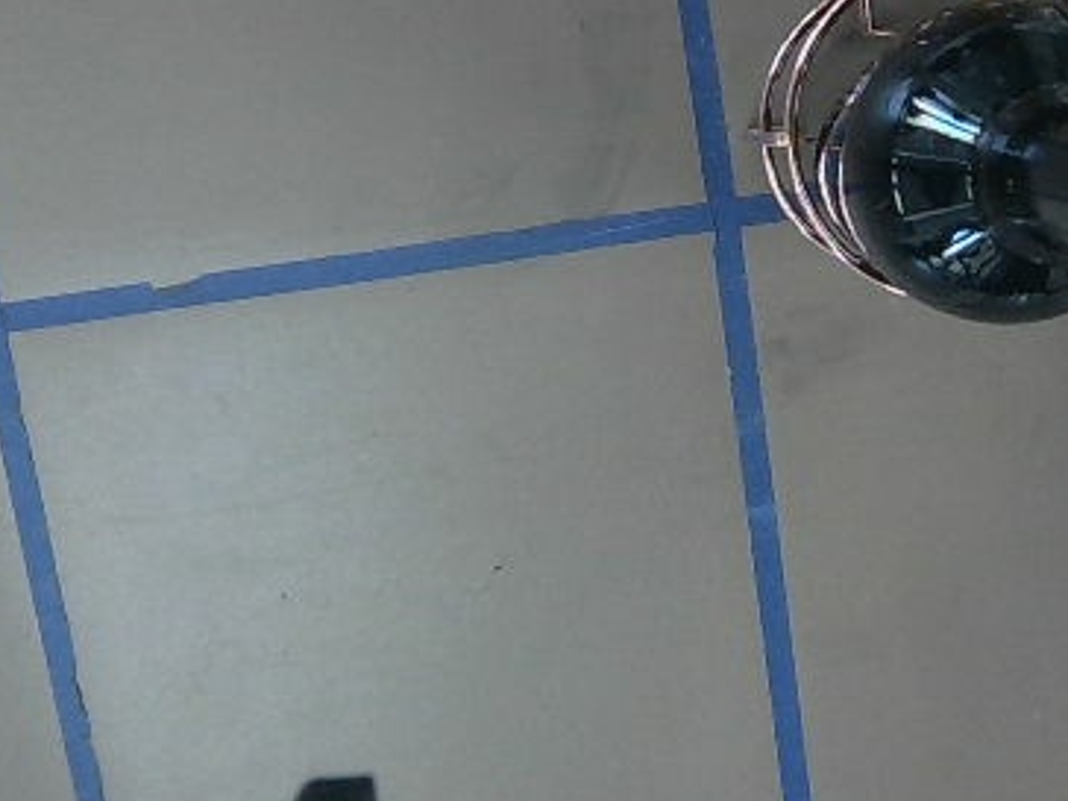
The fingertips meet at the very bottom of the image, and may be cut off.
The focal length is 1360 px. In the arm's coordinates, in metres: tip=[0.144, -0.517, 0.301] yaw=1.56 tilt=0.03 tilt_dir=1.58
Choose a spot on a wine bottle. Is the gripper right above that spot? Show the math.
Wine bottle: pixel (1019, 165)
Where the gripper would land: (697, 388)
Offset right in the picture ≈ 0.055 m
Offset up in the picture ≈ 0.074 m
Picture right, in the arm's axes = (cos(yaw), sin(yaw)) = (cos(1.56), sin(1.56)) = (0.011, 1.000)
Picture up, in the arm's axes = (-sin(yaw), cos(yaw)) = (-1.000, 0.011)
Move = offset right × picture right + offset up × picture up = 0.055 × (0.011, 1.000) + 0.074 × (-1.000, 0.011) = (-0.073, 0.056) m
New position = tip + move = (0.144, -0.517) + (-0.073, 0.056) = (0.071, -0.461) m
Length of the move = √((-0.073)² + 0.056²) = 0.092 m
Lined up (within 0.02 m)? 0.092 ≥ 0.02, so no
